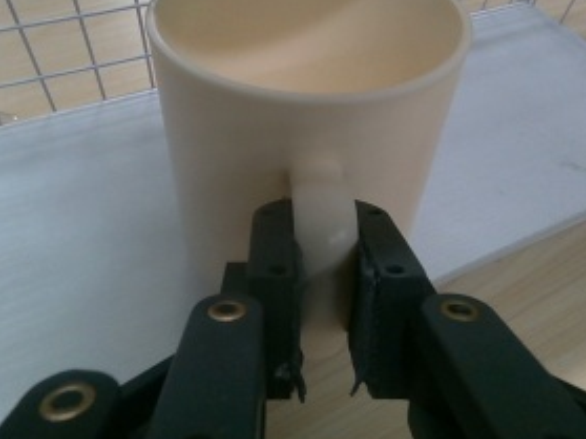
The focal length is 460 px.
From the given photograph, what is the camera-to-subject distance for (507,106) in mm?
249

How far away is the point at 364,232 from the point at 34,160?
171 millimetres

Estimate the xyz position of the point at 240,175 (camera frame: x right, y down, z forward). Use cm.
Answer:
(-1.3, -1.0, 10.8)

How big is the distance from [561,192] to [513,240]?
42mm

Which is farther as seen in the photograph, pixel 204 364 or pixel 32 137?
pixel 32 137

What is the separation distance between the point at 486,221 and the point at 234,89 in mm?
148

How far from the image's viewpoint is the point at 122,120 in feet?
0.714

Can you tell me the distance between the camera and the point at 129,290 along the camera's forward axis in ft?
0.543

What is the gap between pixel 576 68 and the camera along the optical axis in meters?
0.278

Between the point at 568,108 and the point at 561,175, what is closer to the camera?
the point at 561,175

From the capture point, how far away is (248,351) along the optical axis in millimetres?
63

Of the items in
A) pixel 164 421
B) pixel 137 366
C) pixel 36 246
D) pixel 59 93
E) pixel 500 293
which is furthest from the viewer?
pixel 59 93

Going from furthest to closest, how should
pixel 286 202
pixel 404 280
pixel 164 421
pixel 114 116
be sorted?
1. pixel 114 116
2. pixel 286 202
3. pixel 404 280
4. pixel 164 421

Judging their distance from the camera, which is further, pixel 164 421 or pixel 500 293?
pixel 500 293

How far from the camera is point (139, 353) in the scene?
15.3cm

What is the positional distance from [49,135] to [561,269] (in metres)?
0.241

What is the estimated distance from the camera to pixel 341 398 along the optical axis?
0.541 feet

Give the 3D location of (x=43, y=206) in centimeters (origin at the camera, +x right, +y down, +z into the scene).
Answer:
(-10.4, -0.5, 18.4)

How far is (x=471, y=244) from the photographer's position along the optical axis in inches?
7.52

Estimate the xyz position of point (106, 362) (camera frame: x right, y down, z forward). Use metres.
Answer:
(-0.062, 0.048, 0.150)

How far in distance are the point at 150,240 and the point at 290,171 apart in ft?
0.323

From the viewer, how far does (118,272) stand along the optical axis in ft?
0.557
